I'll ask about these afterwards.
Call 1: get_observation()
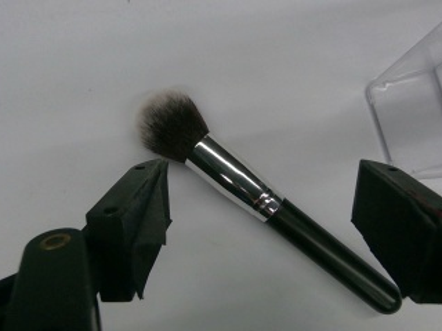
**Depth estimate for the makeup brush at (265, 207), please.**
Estimated at 148 millimetres.

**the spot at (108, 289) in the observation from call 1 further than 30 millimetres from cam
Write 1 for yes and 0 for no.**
1

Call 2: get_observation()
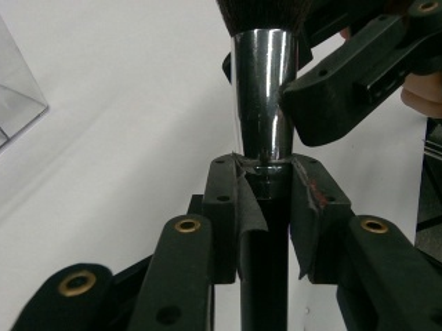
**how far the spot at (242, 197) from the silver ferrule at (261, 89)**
Around 30 millimetres, point to point.

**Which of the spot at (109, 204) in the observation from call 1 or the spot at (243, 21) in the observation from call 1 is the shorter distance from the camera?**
The spot at (109, 204) in the observation from call 1 is nearer the lens.

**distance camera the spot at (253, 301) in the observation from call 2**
I'd say 94 millimetres.

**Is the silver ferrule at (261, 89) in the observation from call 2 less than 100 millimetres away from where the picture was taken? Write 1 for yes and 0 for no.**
1

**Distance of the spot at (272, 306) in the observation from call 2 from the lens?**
Approximately 94 millimetres.

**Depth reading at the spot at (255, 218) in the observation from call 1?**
The depth is 162 millimetres.

